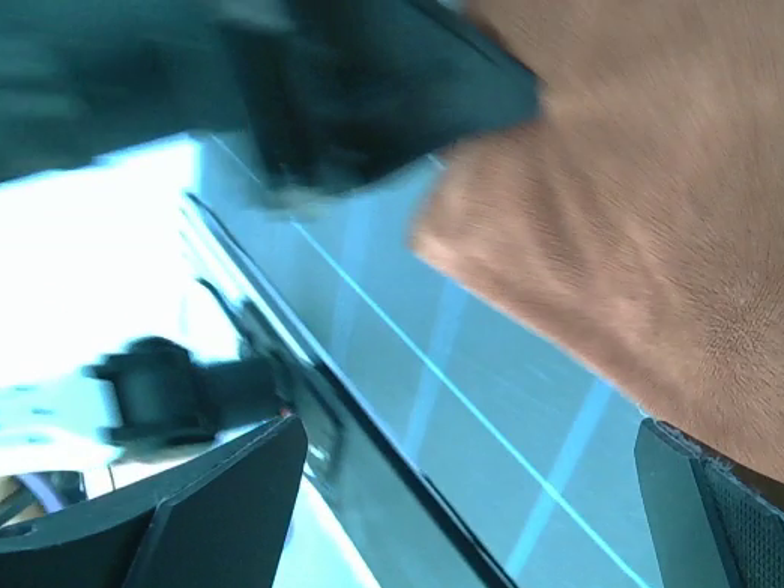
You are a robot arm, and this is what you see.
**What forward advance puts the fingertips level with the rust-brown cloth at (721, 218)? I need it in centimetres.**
7.6 centimetres

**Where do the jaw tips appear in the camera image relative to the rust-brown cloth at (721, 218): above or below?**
below

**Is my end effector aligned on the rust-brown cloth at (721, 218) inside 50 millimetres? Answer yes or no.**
no

